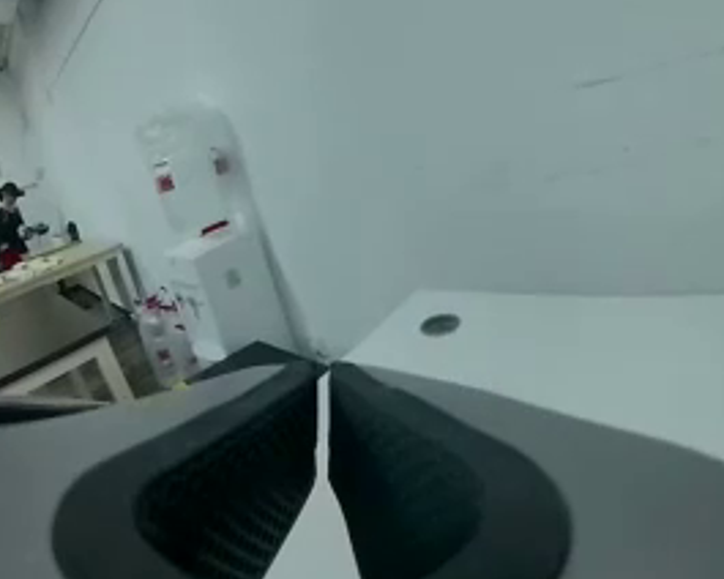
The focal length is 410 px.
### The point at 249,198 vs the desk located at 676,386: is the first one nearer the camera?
No

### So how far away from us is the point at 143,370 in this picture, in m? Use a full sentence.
Along the camera's viewing axis, the point at 143,370 is 2.605 metres out.

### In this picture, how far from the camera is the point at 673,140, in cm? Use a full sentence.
The point at 673,140 sits 60.8 centimetres from the camera.

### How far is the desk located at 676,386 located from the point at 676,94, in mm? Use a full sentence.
The straight-line distance between the desk located at 676,386 and the point at 676,94 is 477 millimetres.

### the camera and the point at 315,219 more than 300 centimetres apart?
No

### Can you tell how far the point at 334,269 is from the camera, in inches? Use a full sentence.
The distance between the lens and the point at 334,269 is 52.3 inches.

